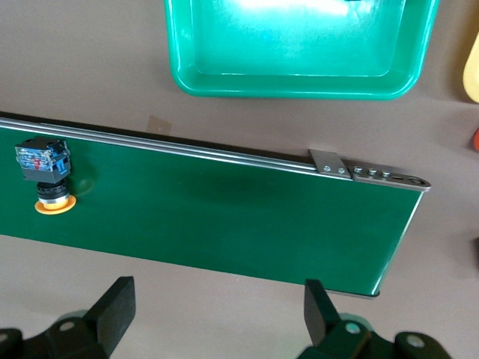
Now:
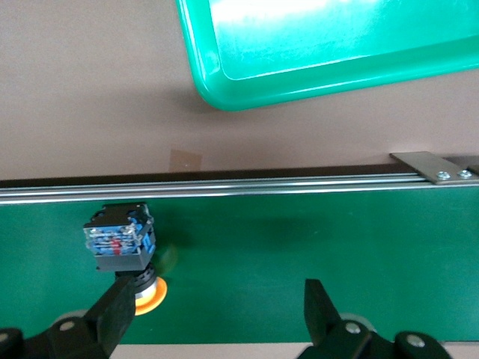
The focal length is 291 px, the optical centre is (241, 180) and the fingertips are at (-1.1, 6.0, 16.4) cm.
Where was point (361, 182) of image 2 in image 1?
[270, 163]
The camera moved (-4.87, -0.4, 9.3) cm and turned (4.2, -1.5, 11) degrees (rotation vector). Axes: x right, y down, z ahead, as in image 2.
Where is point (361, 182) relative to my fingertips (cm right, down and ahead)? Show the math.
Match in image 1: (270, 163)
Lens distortion: small
Without the rotation = (270, 163) rotated by (-4.2, 1.5, -11) degrees = (276, 178)
Disparity in x = 276 - 361 = -85 px
Pixels from centre = 276 - 241 = 35 px
Depth = (focal length * move right - pixels from centre * move ahead) / disparity = (291 * (-4.87) - 35 * 9.3) / (-85) = (-1417.17 - 325.5) / (-85) = -1742.67 / (-85) = 20.5 cm
Right of the camera = (x - centre x) * depth / focal length = (361 - 241) * 20.5 / 291 = 8.5 cm
Down from the camera = (y - centre y) * depth / focal length = (182 - 180) * 20.5 / 291 = 0.1 cm
Offset = (right, down, depth) - fingertips = (8.5, 0.1, 20.5) - (-1.1, 6.0, 16.4) = (9.6, -5.9, 4.1) cm
Between the fingers? no
